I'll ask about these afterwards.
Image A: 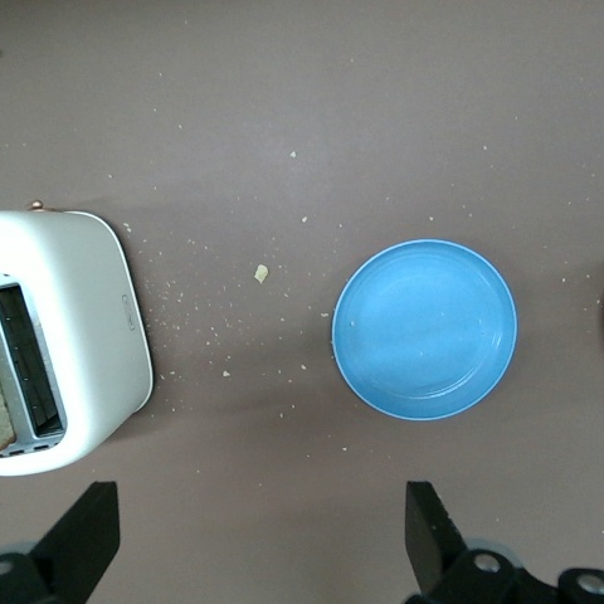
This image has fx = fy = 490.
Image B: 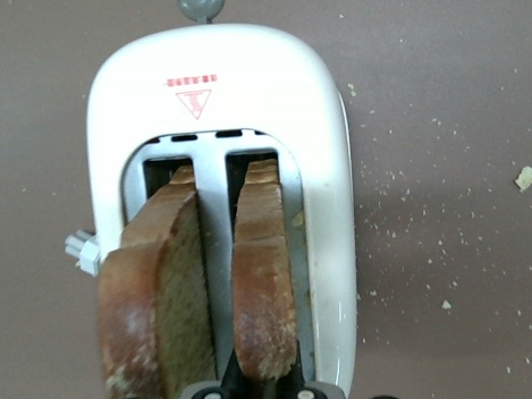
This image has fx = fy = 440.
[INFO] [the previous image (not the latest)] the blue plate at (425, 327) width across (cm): 20.0
